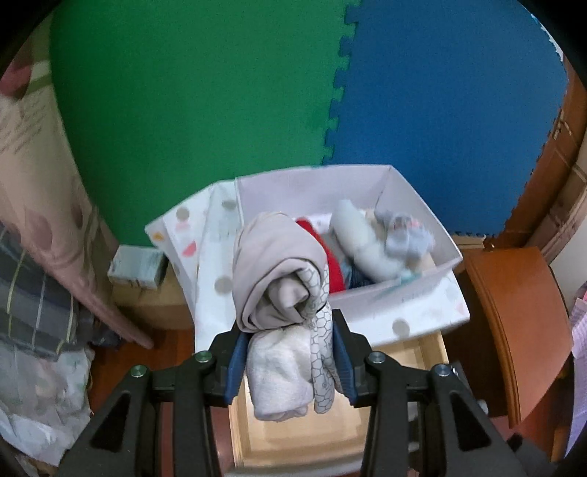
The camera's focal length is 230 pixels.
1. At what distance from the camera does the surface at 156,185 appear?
I'd estimate 468 mm.
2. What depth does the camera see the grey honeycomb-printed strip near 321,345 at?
It's 85 mm away.
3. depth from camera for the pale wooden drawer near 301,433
The camera is 303 mm from the pale wooden drawer near 301,433.
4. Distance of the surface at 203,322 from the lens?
About 292 mm from the camera.
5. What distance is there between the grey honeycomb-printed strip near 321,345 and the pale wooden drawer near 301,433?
About 357 mm apart.
